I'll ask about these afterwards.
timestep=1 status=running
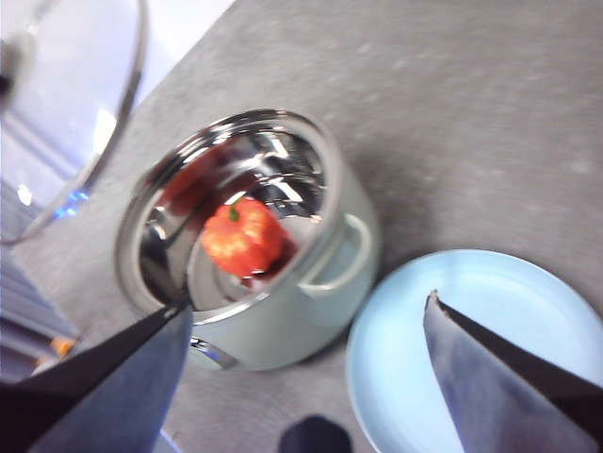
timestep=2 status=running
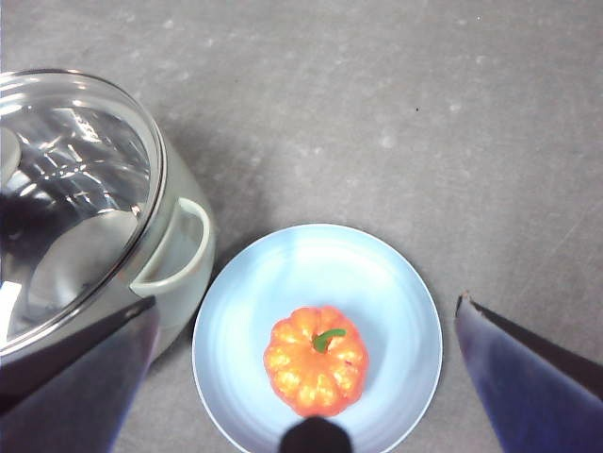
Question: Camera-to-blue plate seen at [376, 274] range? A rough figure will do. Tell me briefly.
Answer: Close to 38 centimeters.

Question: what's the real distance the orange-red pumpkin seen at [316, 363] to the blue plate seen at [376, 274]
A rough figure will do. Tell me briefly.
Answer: roughly 11 centimeters

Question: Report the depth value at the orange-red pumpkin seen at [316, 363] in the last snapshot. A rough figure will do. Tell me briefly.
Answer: About 30 centimeters from the camera.

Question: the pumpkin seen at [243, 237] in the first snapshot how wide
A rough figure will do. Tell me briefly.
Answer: Probably around 8 centimeters.

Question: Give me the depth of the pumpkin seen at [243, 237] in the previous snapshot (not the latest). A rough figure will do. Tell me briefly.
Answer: Somewhere near 40 centimeters.

